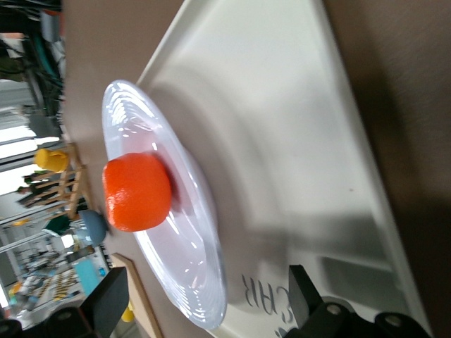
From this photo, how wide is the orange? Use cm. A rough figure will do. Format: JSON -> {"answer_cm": 6}
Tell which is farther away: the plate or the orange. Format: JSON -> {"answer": "plate"}
